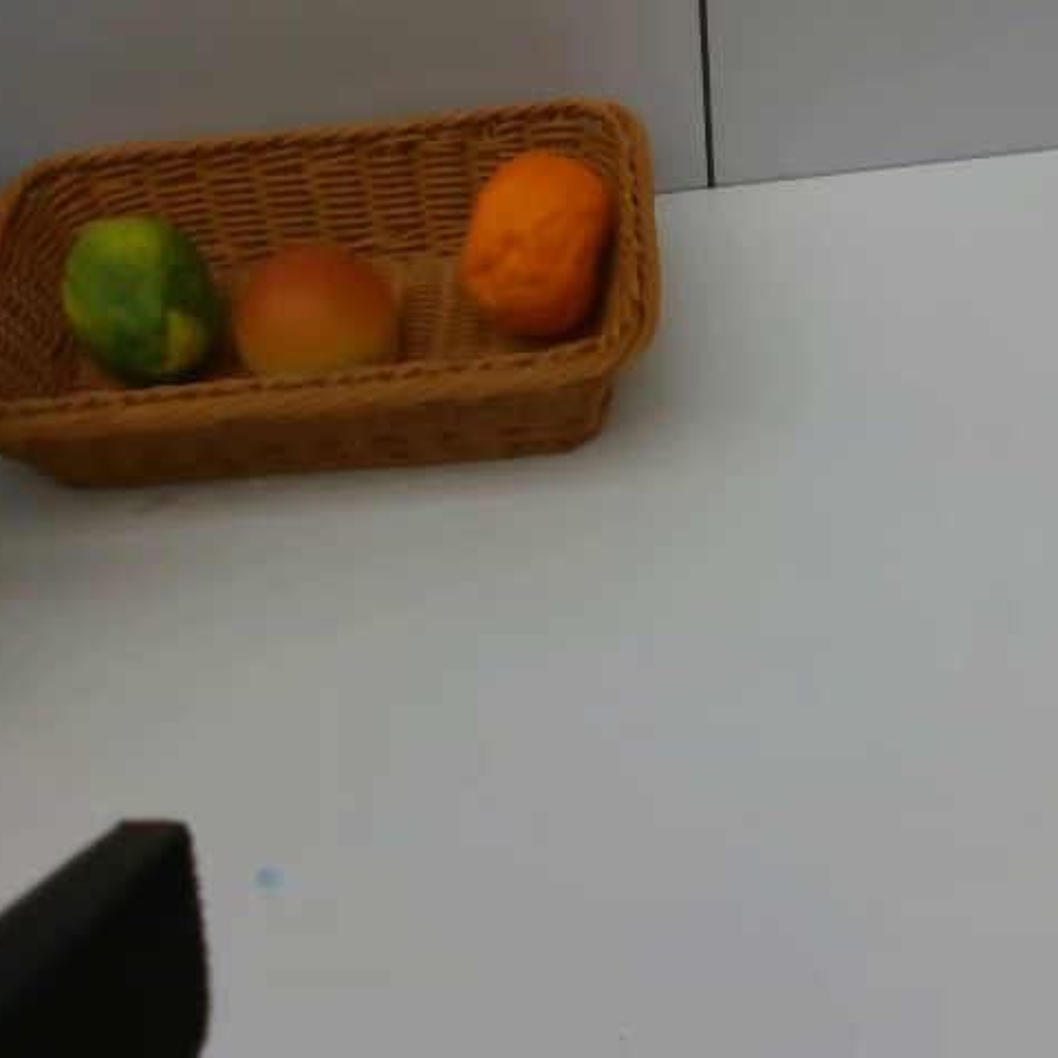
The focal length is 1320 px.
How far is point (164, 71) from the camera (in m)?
0.621
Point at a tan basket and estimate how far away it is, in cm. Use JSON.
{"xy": [314, 430], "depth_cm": 51.8}
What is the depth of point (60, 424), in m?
0.489
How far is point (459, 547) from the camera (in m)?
0.520
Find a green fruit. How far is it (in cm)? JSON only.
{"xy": [139, 296], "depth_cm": 53.4}
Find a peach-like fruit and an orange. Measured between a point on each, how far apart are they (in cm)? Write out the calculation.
Peach-like fruit: pixel (314, 309), depth ≈ 53.5 cm
Orange: pixel (536, 243), depth ≈ 52.8 cm
Offset across the image ≈ 9.3 cm
Depth offset = 53.5 − 52.8 = 0.7 cm
Distance = √(offset across the image² + depth offset²) = √(9.3² + 0.7²) = 9.3 cm
